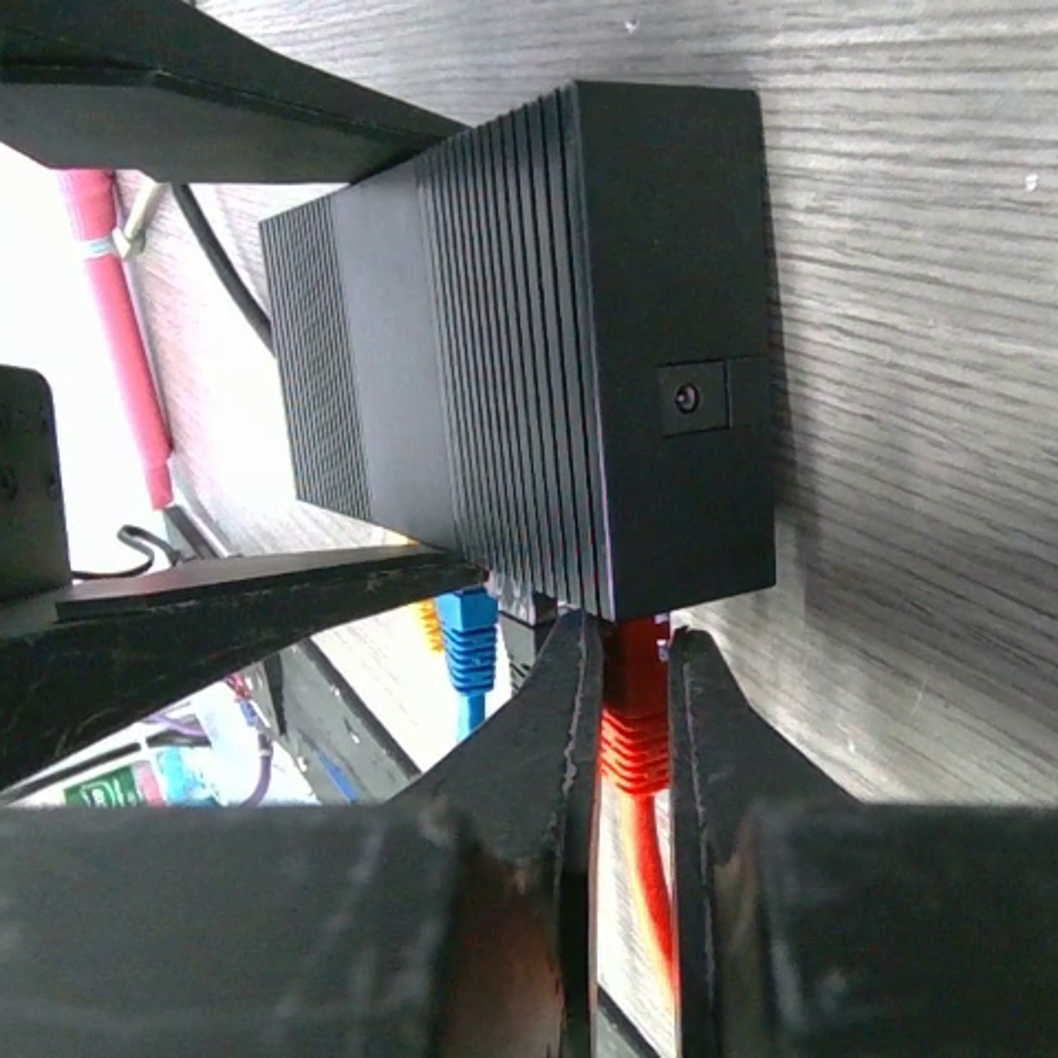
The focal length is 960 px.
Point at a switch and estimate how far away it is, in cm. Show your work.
Pixel: (538, 331)
Edges: (511, 111), (531, 594)
Apparent size = √((531 − 511)² + (594 − 111)²) = 483 px
Actual size ≈ 6.7 cm
Depth = focal length × actual size ÷ apparent size = 960 × 6.7 ÷ 483 = 13.3 cm
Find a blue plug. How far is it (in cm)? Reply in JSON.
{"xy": [468, 635], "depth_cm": 19.0}
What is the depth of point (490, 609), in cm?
18.8
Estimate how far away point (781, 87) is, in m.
0.119
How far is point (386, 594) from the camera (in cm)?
15.6
